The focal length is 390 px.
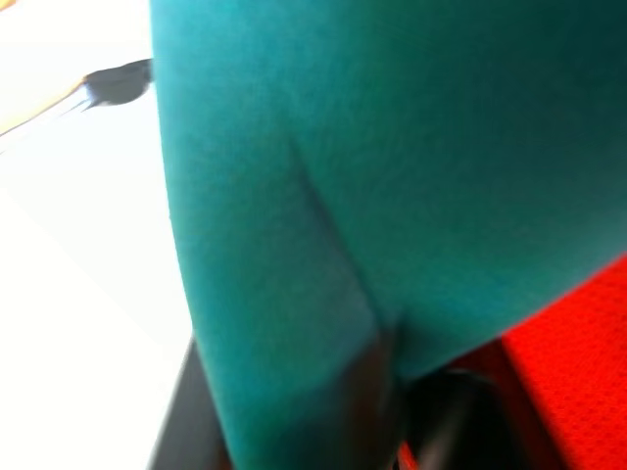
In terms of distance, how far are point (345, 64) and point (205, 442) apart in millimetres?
58

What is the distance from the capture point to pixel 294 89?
0.057m

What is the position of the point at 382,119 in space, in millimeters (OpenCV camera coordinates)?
(11, -17, 56)

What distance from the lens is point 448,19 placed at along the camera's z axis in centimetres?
5.2

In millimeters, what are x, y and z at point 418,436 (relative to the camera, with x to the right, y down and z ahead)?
(18, 33, 63)

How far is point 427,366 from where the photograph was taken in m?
0.062

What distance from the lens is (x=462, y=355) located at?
6.1 cm

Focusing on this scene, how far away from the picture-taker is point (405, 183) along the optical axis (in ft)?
0.184

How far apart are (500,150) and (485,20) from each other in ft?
0.058

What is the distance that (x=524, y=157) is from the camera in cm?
5.5

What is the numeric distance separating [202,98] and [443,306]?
4.8cm

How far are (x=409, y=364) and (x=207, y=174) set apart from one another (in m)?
0.043

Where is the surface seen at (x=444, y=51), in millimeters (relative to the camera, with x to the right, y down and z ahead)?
(19, -26, 54)

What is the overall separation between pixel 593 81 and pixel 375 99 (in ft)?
0.096

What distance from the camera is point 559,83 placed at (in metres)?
0.053

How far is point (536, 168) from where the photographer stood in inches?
2.16

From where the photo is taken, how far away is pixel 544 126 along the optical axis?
0.054 metres

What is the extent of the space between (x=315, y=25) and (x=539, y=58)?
31mm
